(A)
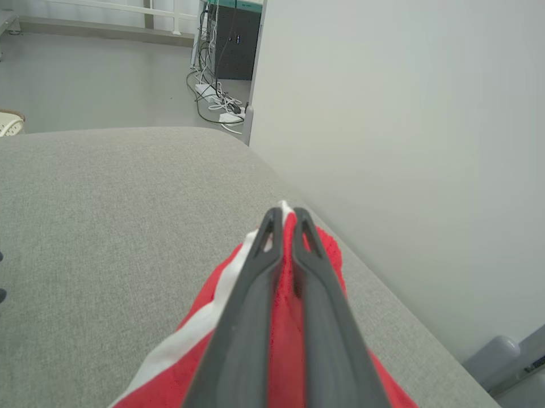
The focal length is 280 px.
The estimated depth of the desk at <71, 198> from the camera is 0.305 m.
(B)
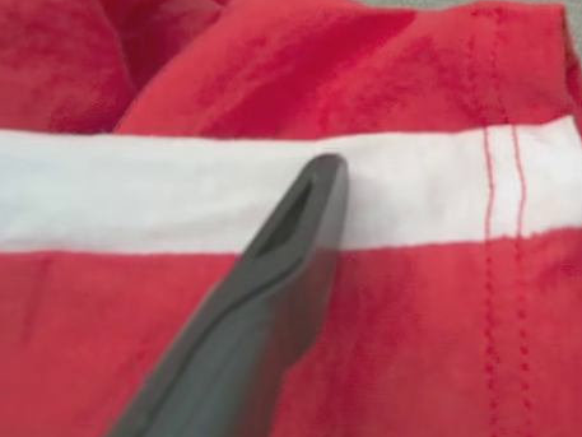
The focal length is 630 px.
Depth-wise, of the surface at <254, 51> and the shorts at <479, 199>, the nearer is the shorts at <479, 199>.
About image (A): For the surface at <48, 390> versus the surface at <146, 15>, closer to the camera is the surface at <48, 390>.
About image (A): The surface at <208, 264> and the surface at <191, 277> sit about 0.021 m from each other.
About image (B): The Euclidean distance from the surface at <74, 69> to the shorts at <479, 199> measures 0.079 m.
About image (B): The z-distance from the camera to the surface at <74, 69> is 0.127 m.
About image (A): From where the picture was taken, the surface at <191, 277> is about 0.253 m away.
